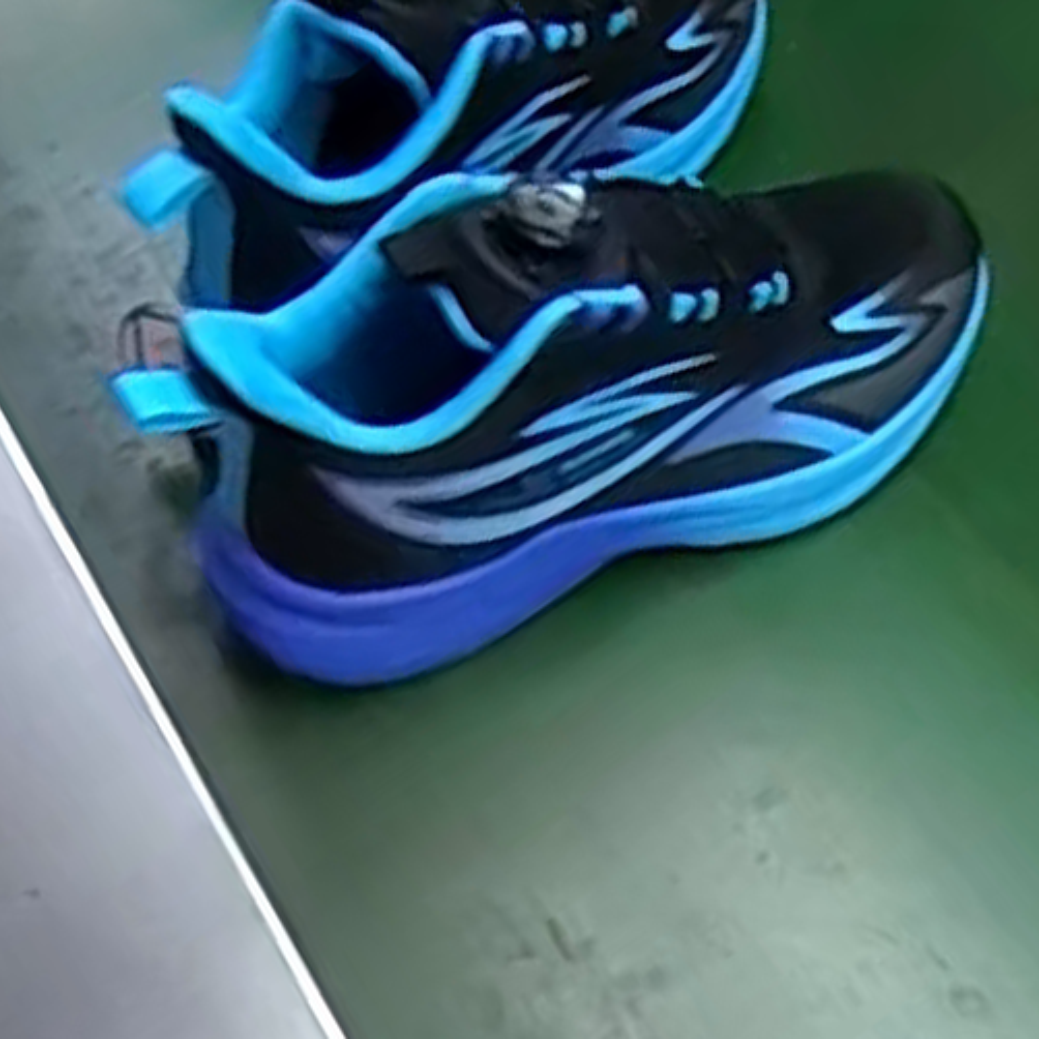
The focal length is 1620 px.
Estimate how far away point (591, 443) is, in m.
0.419
